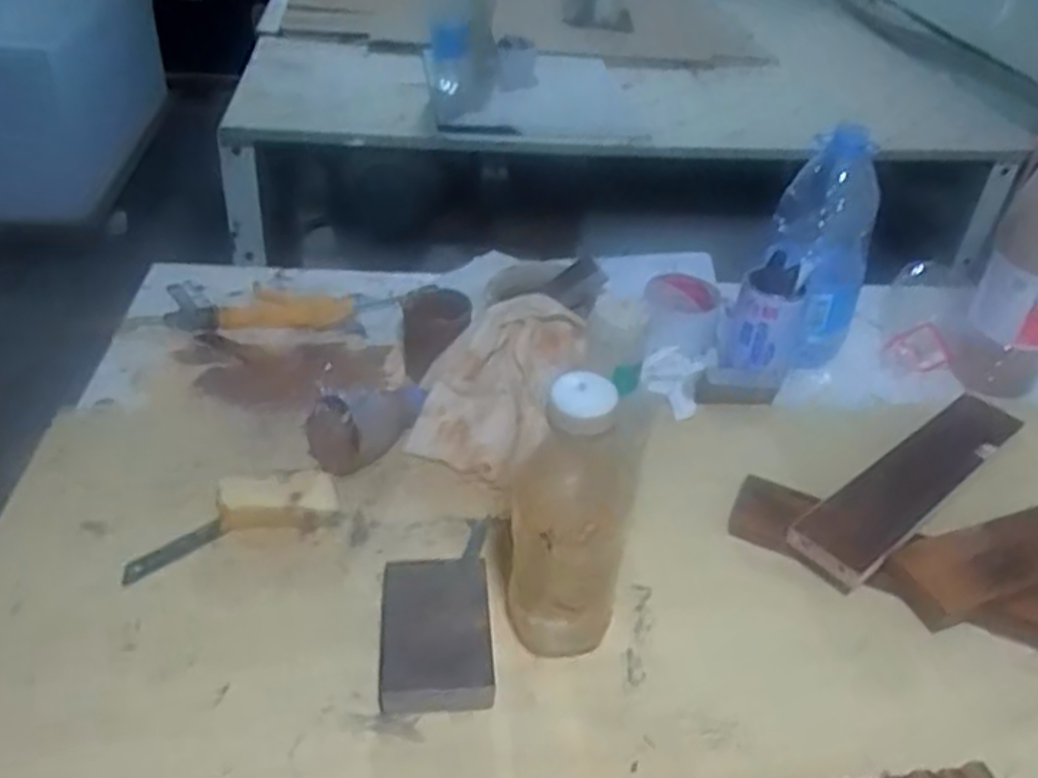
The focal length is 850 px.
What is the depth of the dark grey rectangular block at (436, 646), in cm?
55.9
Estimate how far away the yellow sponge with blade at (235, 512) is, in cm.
60.7
